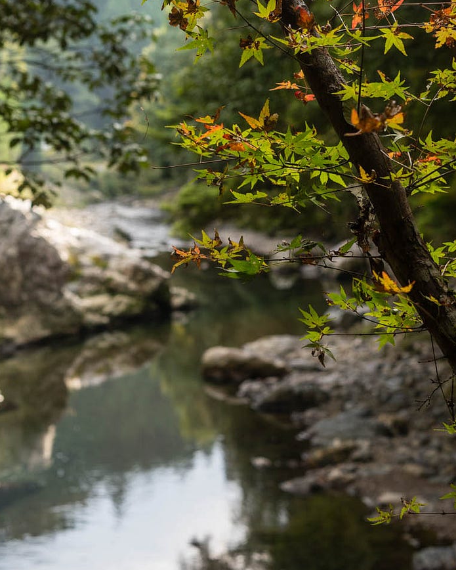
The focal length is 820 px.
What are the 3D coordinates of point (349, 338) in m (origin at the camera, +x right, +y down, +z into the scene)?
(2.54, 1.12, 17.30)

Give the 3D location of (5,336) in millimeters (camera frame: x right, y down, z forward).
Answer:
(-5288, 1223, 19181)

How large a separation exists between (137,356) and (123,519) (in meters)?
7.78

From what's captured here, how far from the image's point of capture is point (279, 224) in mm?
21932

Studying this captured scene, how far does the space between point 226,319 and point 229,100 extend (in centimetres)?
951

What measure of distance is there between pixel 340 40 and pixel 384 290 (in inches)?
18.5

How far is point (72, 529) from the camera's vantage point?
954 centimetres

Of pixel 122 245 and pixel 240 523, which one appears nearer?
pixel 240 523

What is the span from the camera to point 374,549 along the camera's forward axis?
837cm

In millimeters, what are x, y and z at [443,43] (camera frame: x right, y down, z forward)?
(427, -481, 1640)

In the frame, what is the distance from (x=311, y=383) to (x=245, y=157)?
12174mm

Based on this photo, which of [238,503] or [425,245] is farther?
[238,503]

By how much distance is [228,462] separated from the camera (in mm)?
11068

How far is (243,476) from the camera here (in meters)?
10.5

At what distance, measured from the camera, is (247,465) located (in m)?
10.8

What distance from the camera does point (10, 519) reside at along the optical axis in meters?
9.84

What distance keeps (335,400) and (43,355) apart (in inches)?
315

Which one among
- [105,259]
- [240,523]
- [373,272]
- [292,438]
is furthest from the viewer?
[105,259]

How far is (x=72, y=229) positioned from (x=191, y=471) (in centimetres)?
1347

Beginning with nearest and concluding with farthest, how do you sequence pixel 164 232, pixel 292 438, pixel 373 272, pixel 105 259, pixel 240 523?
pixel 373 272 < pixel 240 523 < pixel 292 438 < pixel 105 259 < pixel 164 232

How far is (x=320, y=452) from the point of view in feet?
35.3

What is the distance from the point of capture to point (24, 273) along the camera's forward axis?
802 inches

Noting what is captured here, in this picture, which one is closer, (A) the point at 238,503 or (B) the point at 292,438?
(A) the point at 238,503
